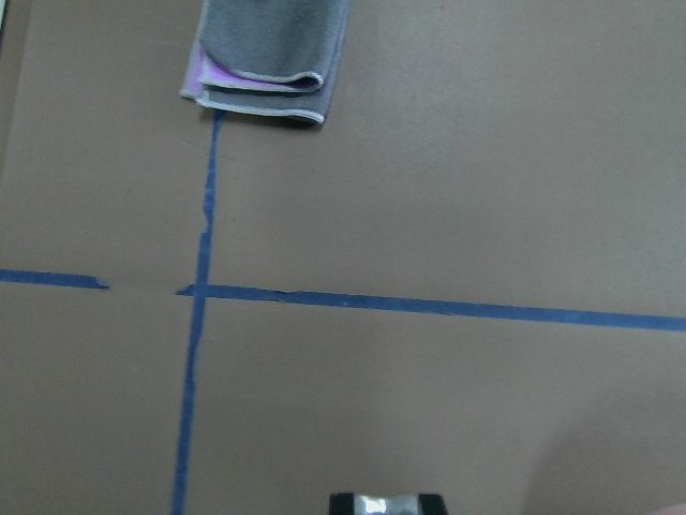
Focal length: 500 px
Looking through the camera, the point at (53, 483) is about 375 millimetres away.
Looking through the camera, the point at (112, 370) is about 384 millimetres away.
The distance of the point at (139, 413) from the point at (112, 370) is about 40 millimetres.
Looking through the camera, the point at (139, 413) is about 378 millimetres away.
From the viewpoint of this photo, the point at (552, 47) is 394 millimetres away.
